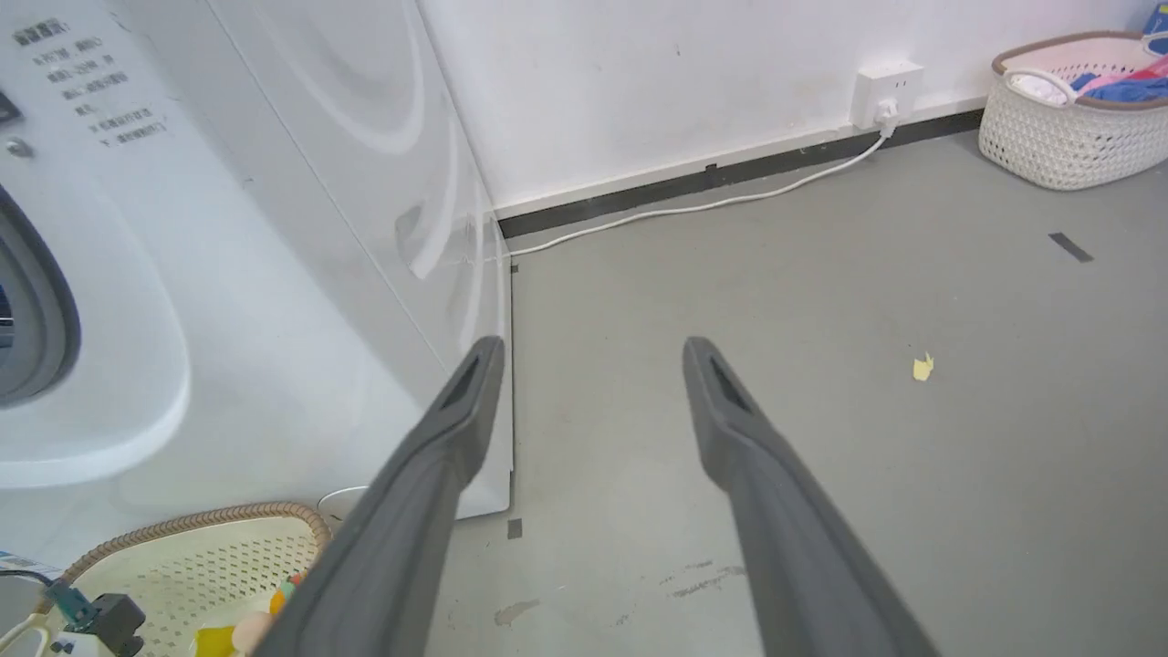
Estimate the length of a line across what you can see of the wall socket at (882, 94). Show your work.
Real size ≈ 10.5 cm
Edges: (854, 90), (915, 99)
Size in pixels = sqrt((915 - 854)^2 + (99 - 90)^2) = 62 px
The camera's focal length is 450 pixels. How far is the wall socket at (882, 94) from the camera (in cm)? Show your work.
Depth = focal length * real size / size in pixels = 450 * 10.5 / 62 = 76.2 cm
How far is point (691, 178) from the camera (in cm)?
79.3
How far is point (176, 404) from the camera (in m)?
0.30
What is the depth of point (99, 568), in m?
0.39
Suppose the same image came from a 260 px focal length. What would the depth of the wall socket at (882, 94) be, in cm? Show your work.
Depth = focal length * real size / size in pixels = 260 * 10.5 / 62 = 44.0 cm
